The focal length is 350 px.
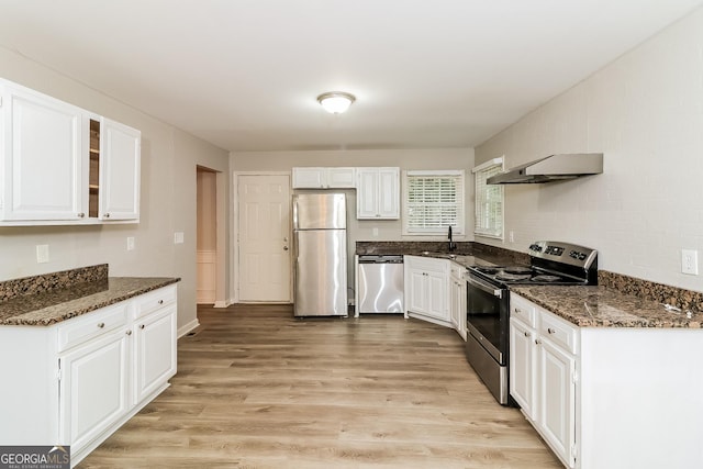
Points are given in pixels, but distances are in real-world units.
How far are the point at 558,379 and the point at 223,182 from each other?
4.80 meters

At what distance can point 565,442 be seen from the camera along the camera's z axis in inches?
69.6

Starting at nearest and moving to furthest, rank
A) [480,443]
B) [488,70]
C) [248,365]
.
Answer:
[480,443] → [488,70] → [248,365]

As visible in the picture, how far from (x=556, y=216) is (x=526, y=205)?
1.83ft

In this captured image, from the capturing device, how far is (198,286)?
546 centimetres

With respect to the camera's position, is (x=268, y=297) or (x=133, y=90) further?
(x=268, y=297)

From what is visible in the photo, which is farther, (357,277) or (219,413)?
(357,277)

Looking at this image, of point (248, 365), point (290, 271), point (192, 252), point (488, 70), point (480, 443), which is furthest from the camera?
point (290, 271)

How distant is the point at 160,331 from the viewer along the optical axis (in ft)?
8.56

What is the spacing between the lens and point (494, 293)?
256 centimetres

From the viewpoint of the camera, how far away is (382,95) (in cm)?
297

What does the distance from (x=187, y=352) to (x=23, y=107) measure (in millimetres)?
2493

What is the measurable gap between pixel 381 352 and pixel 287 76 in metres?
2.65

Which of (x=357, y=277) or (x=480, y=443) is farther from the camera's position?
(x=357, y=277)

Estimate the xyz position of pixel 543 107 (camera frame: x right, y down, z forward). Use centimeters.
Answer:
(179, -119, 322)

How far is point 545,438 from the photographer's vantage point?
6.56 feet

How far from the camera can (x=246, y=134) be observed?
14.0ft

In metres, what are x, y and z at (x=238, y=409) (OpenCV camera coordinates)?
(-0.80, 1.24, 2.47)

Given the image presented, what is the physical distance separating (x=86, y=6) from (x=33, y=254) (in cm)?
160

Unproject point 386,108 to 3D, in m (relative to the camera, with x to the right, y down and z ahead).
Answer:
(0.33, -1.21, 3.31)

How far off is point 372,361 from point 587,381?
1.92 meters

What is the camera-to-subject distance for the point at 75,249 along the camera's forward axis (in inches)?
103

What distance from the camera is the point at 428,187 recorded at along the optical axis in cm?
521
